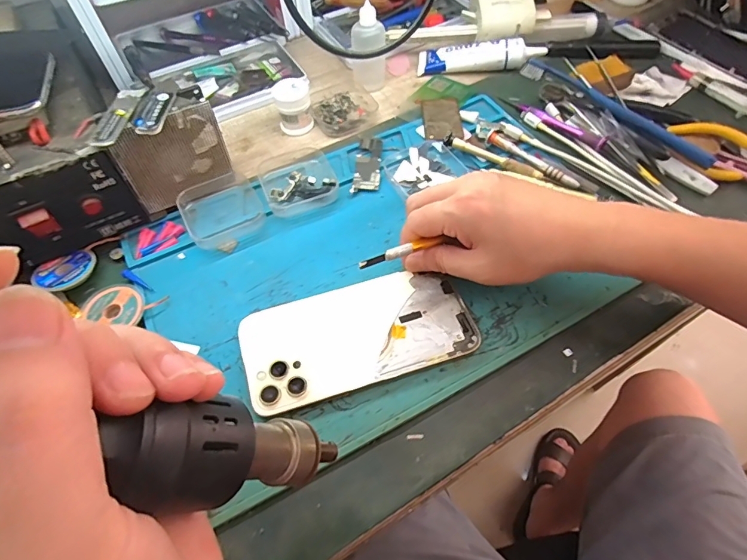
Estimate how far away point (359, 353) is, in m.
0.30
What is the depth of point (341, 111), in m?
0.43
